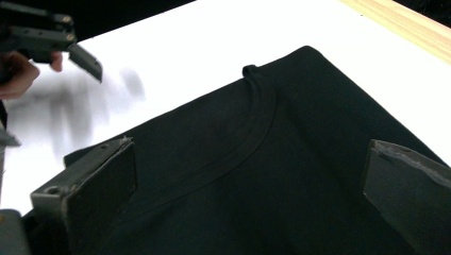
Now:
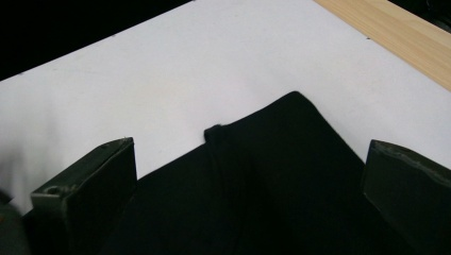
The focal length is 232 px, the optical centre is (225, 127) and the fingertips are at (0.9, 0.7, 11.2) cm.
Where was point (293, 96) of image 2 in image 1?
[306, 49]
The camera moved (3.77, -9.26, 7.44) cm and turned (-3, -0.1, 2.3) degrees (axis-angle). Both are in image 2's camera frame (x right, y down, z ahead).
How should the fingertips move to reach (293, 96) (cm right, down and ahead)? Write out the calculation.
Same point in image 1: (306, 49)
Lens distortion: small
With the camera's turn undone = (306, 49) rotated by (3, 0.1, -2.3) degrees = (305, 32)
Shift in y = 32 − 96 = -64 px
Pixels from centre = 32 − 127 = -95 px
Depth = (focal length × move down − pixels from centre × move ahead) / shift = (232 × (-9.26) − (-95) × 7.44) / (-64) = (-2148.32 − (-706.8)) / (-64) = -1441.52 / (-64) = 22.5 cm
Right of the camera = (x − centre x) × depth / focal length = (293 − 225) × 22.5 / 232 = 6.6 cm
Down from the camera = (y − centre y) × depth / focal length = (96 − 127) × 22.5 / 232 = -3.0 cm
Offset = (right, down, depth) − fingertips = (6.6, -3.0, 22.5) − (0.9, 0.7, 11.2) = (5.7, -3.7, 11.3) cm
If I closed now, would that point be between the fingertips? no
